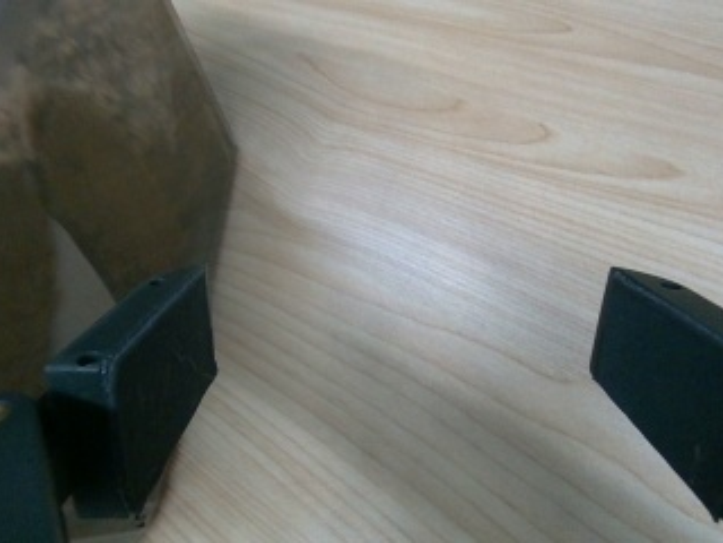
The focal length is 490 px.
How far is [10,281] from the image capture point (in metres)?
0.12

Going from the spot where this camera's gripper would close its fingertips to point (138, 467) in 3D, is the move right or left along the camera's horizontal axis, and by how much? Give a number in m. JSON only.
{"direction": "left", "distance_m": 0.039}

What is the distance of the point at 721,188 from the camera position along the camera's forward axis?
18.0cm

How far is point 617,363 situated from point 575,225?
0.11 meters

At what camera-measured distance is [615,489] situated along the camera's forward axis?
146 millimetres

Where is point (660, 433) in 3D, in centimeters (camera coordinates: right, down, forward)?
(4.8, 2.6, 7.9)

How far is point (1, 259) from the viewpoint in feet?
0.39

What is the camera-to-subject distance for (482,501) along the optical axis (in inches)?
5.97

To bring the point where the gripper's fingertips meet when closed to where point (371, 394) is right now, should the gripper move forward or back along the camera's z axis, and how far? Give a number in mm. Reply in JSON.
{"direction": "forward", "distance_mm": 61}

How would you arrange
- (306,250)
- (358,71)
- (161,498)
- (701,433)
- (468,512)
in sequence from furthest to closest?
(358,71) → (306,250) → (161,498) → (468,512) → (701,433)

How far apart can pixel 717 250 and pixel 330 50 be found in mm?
200

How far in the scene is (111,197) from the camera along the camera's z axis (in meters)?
0.16

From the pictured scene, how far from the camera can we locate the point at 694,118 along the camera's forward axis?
0.644 ft

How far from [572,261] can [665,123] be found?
7.4 cm

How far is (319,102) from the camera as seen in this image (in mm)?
245

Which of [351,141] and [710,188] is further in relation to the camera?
[351,141]

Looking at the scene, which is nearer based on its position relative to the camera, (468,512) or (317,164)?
(468,512)

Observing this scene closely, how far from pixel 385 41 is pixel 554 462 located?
212mm

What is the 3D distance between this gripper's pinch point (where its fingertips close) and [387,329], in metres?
0.07

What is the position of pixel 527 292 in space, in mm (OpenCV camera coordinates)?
(60, 8, 178)

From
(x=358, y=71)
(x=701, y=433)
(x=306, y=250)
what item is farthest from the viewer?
(x=358, y=71)

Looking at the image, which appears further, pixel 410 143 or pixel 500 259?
pixel 410 143

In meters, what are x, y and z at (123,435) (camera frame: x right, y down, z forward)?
(-0.032, 0.022, 0.066)

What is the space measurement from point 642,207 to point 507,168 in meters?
0.05

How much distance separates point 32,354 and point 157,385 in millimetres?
56

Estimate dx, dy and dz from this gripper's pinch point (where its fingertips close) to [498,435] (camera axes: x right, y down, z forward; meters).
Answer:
(0.037, 0.046, 0.046)

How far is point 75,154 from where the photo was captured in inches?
5.58
